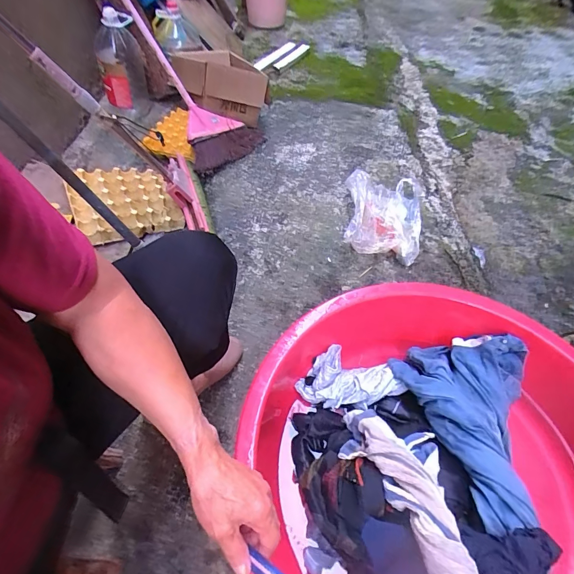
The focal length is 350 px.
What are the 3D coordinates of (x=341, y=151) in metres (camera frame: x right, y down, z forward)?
(0.197, -0.490, 1.257)

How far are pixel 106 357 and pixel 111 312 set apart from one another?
46 millimetres

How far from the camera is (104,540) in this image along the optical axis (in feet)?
1.934

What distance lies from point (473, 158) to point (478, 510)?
4.108ft

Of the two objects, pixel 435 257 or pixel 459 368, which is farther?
pixel 435 257

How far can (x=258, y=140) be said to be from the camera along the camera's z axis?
1257 mm

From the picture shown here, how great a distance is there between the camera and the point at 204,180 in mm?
1124

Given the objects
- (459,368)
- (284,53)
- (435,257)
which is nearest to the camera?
(459,368)

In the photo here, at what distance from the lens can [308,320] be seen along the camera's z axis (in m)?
0.669

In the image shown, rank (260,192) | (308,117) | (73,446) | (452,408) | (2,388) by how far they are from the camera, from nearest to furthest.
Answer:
1. (2,388)
2. (73,446)
3. (452,408)
4. (260,192)
5. (308,117)

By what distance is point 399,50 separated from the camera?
5.376 ft

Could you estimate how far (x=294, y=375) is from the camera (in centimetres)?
74.7

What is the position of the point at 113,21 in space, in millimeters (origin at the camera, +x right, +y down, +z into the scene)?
(-579, -889, 1161)

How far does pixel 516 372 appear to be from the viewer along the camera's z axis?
0.711 meters

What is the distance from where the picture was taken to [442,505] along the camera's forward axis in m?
0.504

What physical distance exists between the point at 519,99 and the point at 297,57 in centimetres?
101.0

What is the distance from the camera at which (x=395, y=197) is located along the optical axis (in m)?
1.099

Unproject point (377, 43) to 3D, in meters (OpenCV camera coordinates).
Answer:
(0.423, -1.137, 1.624)

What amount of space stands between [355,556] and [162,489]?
35.9 cm

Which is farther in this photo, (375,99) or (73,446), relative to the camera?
(375,99)

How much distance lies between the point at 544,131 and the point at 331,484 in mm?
1632

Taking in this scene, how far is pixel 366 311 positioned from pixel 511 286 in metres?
0.552

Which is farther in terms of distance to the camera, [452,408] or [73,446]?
[452,408]
